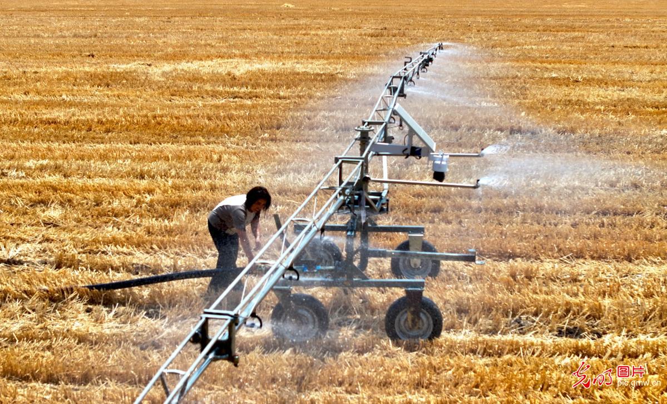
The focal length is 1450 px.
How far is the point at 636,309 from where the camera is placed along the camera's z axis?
1127 cm

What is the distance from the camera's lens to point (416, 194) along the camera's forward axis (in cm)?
1711

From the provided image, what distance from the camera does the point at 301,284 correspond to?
1053 centimetres

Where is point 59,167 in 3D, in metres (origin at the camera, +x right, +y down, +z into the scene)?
(-3.56, -0.44, 18.77)

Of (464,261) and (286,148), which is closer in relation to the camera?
(464,261)

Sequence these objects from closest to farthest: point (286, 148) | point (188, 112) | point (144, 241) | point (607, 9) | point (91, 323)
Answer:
point (91, 323)
point (144, 241)
point (286, 148)
point (188, 112)
point (607, 9)

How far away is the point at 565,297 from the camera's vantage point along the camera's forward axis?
38.3 feet

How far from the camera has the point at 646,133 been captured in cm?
2256

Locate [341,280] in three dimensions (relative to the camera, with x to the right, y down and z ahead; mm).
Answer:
(57, 571, 10492)

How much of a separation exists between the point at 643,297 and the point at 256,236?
3207 mm

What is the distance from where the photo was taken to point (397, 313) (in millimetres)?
10437

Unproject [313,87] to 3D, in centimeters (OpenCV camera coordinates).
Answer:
(-40, -231, 2923)

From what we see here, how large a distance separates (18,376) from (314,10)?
57.1m

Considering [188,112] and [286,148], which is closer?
[286,148]

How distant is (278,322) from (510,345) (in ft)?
5.52

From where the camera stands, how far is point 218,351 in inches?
266

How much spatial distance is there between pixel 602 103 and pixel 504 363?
17.8 metres

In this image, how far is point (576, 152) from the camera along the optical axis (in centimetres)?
2078

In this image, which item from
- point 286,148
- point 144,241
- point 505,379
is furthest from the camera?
point 286,148

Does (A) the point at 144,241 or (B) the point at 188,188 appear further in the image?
(B) the point at 188,188

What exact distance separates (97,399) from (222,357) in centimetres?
247

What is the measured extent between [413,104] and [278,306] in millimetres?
16170

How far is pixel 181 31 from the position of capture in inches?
1890
